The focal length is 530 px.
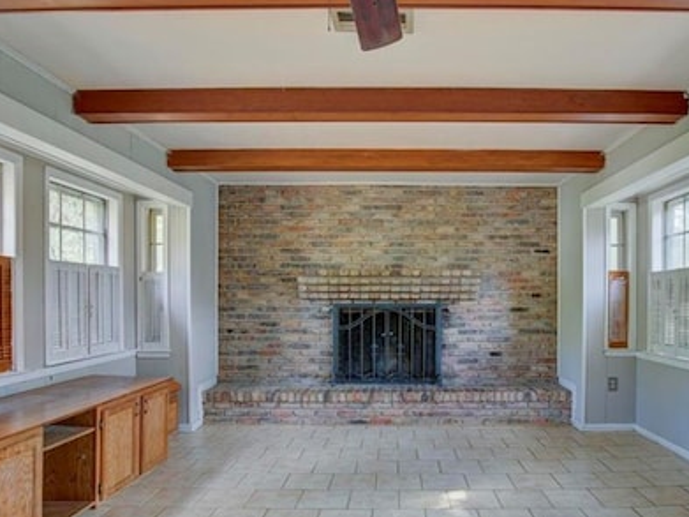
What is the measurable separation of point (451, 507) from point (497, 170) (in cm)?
327

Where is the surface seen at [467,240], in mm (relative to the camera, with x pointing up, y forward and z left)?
(211, 6468, -1550)

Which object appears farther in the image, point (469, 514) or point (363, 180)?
point (363, 180)

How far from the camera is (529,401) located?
568 cm

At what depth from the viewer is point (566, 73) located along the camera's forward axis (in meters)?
3.47

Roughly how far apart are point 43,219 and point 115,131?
963mm

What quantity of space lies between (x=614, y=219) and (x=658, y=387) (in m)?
1.81

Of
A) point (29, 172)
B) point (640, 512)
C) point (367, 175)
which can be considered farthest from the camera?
point (367, 175)

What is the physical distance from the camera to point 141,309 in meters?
5.69

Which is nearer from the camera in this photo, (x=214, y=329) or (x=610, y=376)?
(x=610, y=376)

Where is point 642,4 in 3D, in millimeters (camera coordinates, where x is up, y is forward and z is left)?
(1143, 2358, -1352)

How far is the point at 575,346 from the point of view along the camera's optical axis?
5.62m

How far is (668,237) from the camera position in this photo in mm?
4867

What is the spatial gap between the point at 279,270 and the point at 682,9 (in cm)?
503

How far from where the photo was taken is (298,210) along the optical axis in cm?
666

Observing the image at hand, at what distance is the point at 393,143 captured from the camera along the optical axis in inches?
202

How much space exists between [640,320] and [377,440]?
299cm

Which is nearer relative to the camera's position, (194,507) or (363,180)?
(194,507)

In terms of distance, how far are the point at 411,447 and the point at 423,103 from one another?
3083 mm

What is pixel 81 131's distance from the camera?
13.8 feet

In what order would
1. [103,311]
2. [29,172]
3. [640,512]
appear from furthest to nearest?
1. [103,311]
2. [29,172]
3. [640,512]

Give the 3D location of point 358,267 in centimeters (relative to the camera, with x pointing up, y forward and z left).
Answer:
(-12, 652, -20)

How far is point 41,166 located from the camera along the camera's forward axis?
4163mm
